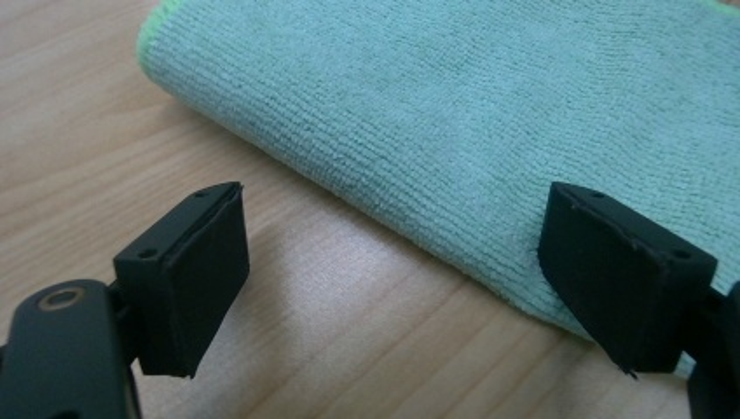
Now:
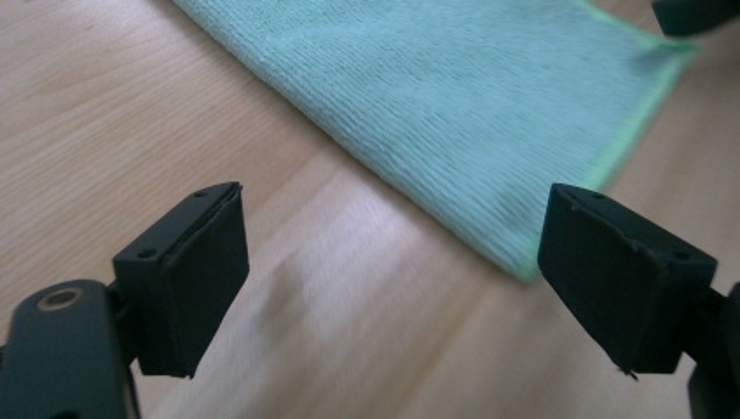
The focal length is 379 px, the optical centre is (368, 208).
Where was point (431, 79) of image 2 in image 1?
[599, 157]
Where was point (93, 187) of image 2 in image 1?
hidden
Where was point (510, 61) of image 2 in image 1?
[704, 145]
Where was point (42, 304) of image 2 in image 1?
on the gripper
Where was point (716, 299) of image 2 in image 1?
on the gripper
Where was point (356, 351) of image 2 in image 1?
out of view
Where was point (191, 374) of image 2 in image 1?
on the gripper
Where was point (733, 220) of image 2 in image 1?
out of view
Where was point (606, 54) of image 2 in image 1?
out of view
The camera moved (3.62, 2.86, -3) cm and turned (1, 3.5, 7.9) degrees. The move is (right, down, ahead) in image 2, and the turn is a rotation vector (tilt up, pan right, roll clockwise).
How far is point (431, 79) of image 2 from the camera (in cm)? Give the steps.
In image 1: (599, 157)
Lens distortion: small
With the camera's turn undone = (599, 157) rotated by (-1, -3.5, -7.9) degrees = (560, 137)
Shift in x = 560 - 431 = 129 px
Pixels from centre = 560 - 368 = 192 px
Depth = (focal length * move right - pixels from centre * move ahead) / shift = (379 * 3.62 - 192 * (-3)) / 129 = (1371.98 - (-576)) / 129 = 1947.98 / 129 = 15.1 cm
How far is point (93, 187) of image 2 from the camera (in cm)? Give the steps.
In image 1: hidden, so can't triangulate
Depth ~ 13.4 cm
